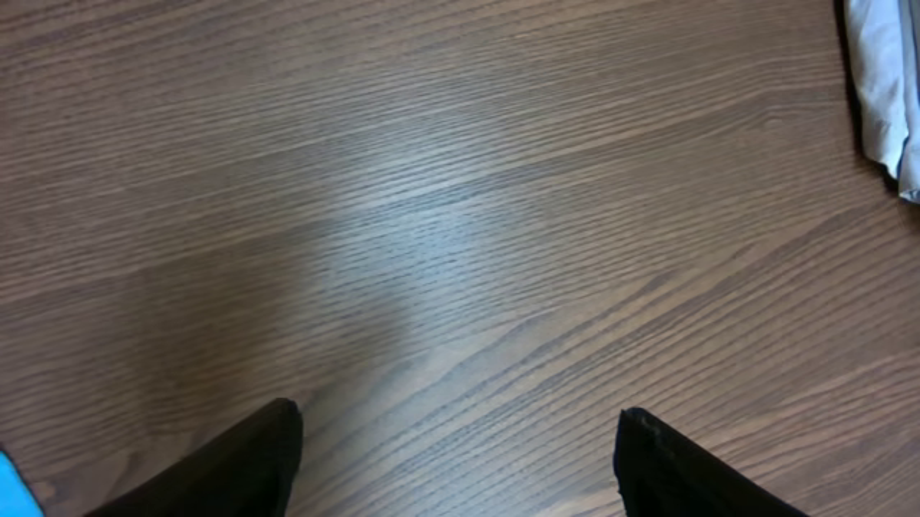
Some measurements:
How far off are the gripper fingertips from the light-blue garment @ (883, 38)?
A) 273 mm
B) 449 mm
B
